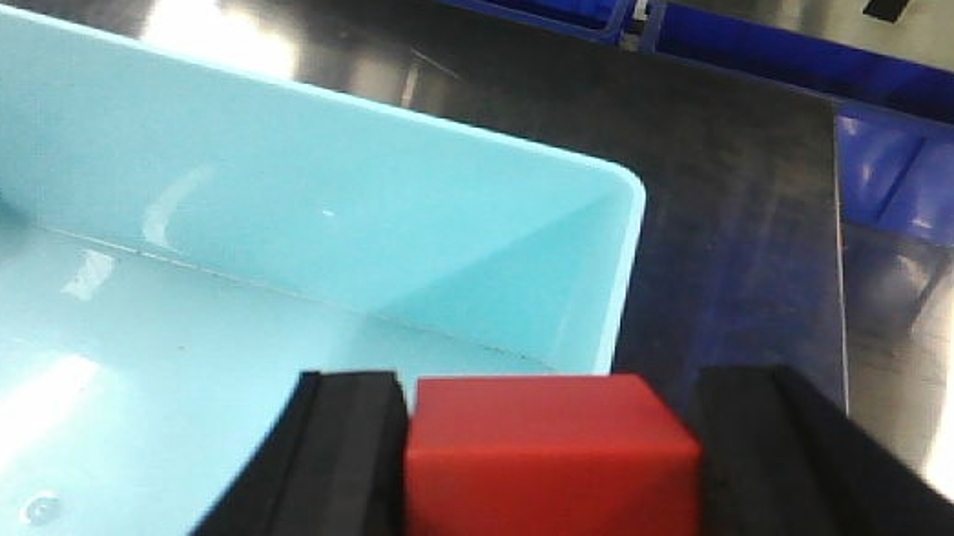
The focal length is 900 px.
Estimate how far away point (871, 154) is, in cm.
101.6
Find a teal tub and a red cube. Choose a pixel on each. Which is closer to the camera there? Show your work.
Teal tub: at (186, 234), depth ~ 35.4 cm
Red cube: at (555, 484), depth ~ 9.7 cm
Depths: 9.7 < 35.4
Closer: red cube
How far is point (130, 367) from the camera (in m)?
0.33
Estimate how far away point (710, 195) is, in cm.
45.3
